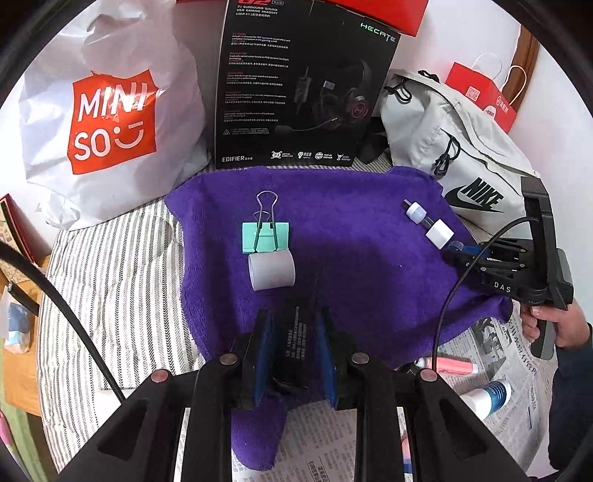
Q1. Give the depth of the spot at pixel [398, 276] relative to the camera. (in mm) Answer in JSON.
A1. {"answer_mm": 215}

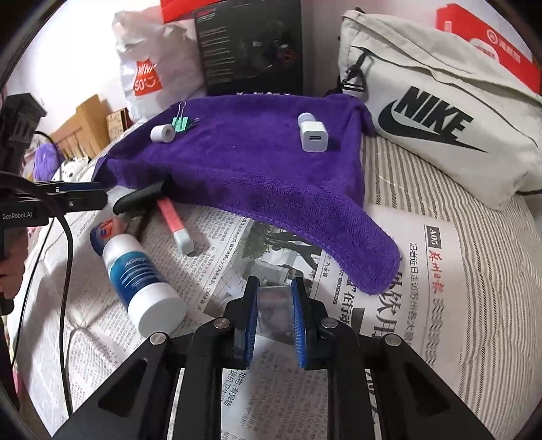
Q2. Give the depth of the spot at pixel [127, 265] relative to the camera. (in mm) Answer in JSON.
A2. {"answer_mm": 104}

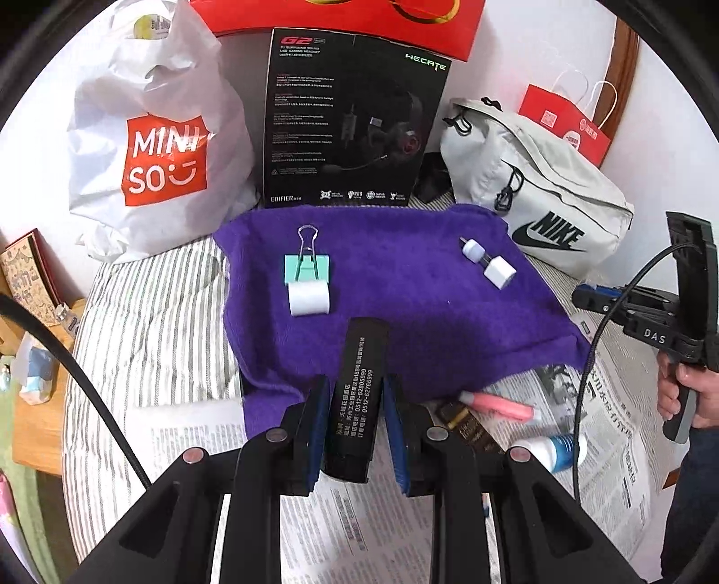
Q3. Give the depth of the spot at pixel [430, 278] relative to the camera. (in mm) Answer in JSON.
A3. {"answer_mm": 287}

